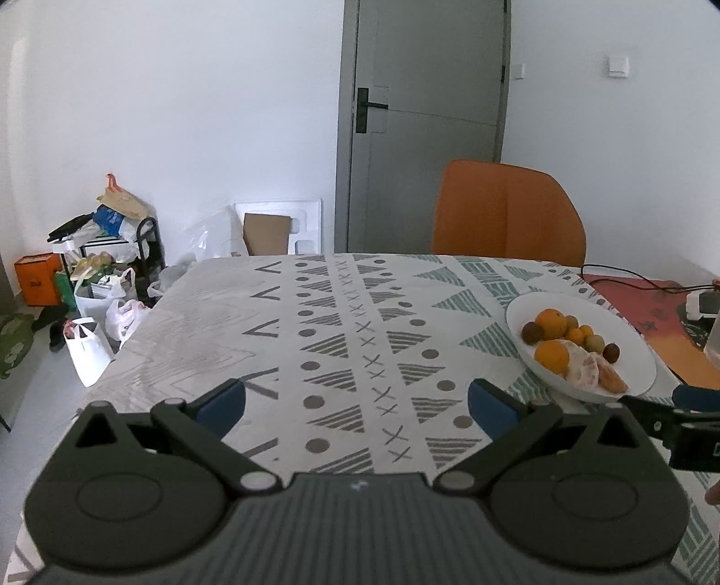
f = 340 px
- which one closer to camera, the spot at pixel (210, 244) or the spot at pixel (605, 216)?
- Closer: the spot at pixel (605, 216)
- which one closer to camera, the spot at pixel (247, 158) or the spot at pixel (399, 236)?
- Closer: the spot at pixel (247, 158)
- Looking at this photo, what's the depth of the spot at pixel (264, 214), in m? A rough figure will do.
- Maybe 1.7 m.
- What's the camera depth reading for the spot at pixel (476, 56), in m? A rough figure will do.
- Approximately 1.4 m.
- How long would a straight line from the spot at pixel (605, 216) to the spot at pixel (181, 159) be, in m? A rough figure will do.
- That's roughly 2.0 m.
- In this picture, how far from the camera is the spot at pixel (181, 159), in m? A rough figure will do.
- Somewhere near 1.5 m.
